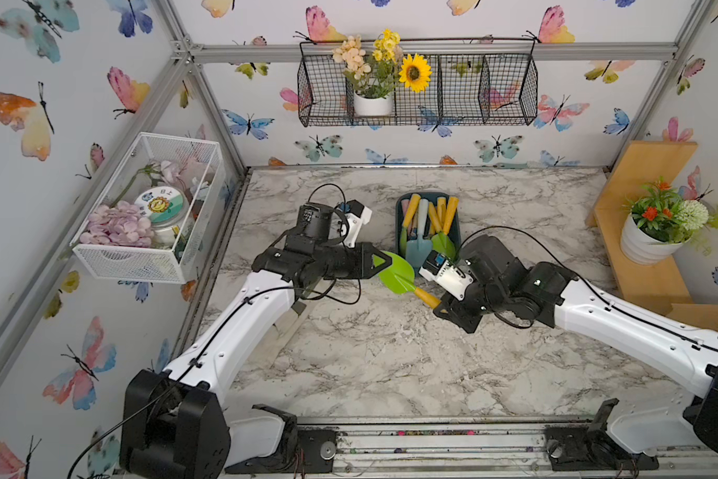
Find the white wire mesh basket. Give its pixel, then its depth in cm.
(154, 216), 65.3 cm
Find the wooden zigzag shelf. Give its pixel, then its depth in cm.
(624, 166), 92.1 cm
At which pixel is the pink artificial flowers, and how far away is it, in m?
(123, 224), 0.608 m
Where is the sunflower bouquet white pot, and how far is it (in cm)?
(375, 69), 87.9 cm
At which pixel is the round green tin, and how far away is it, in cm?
(164, 206), 66.7 cm
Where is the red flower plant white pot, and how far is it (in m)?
(656, 226), 0.832 m
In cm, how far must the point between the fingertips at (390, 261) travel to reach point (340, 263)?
13.4
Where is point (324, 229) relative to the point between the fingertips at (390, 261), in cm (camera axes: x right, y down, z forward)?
-10.2, -7.2, -13.9
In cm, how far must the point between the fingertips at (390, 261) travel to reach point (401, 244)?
19.1
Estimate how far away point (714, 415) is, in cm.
42.1
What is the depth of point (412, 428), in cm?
78.1
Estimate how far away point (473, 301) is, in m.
0.667
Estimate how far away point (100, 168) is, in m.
0.690
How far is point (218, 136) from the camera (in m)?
1.114
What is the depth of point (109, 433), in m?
0.374
